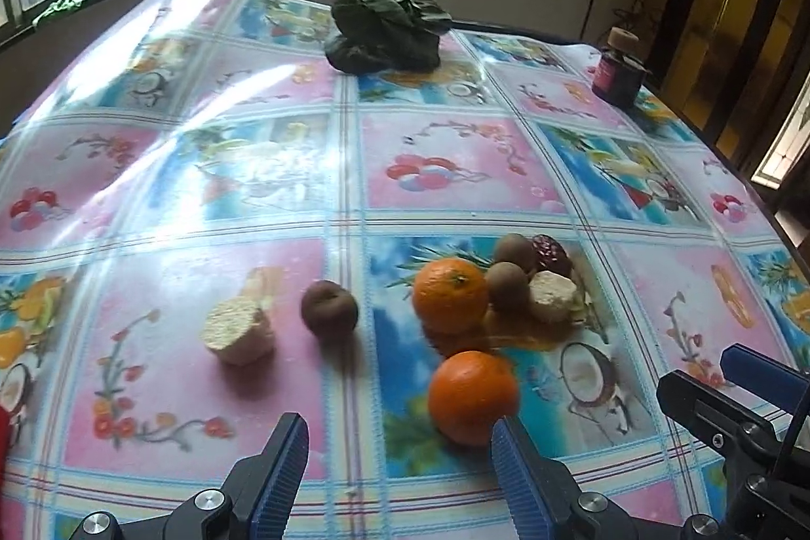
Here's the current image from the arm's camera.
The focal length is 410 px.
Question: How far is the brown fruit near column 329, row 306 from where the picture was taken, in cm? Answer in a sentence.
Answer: The camera sees the brown fruit near column 329, row 306 at a depth of 15.9 cm.

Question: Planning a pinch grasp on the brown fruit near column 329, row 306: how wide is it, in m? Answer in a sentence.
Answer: The real width of the brown fruit near column 329, row 306 is roughly 0.026 m.

